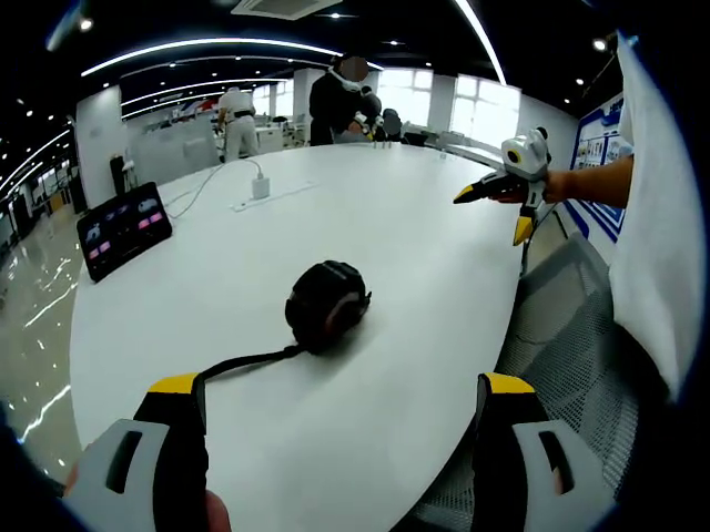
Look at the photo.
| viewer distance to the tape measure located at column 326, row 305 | 202 mm. |
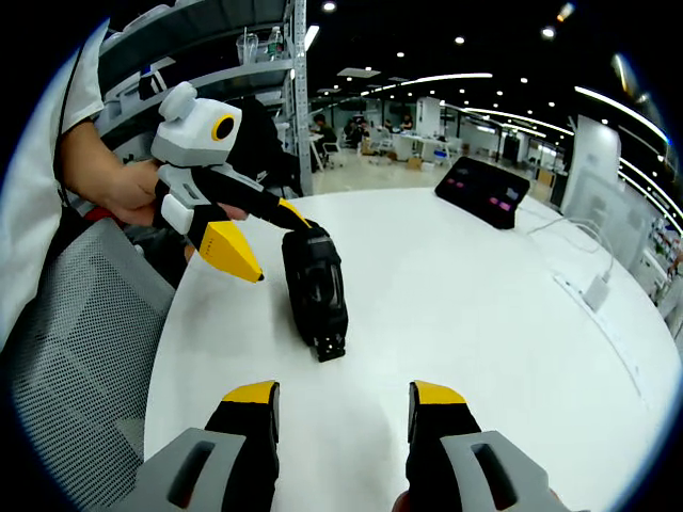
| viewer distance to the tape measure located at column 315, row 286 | 182 mm. |
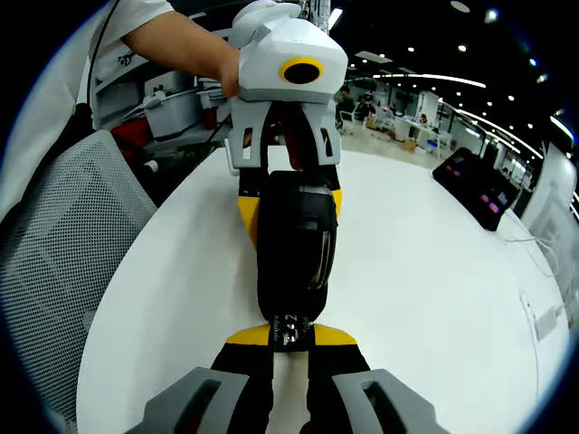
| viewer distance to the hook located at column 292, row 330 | 113 mm. |
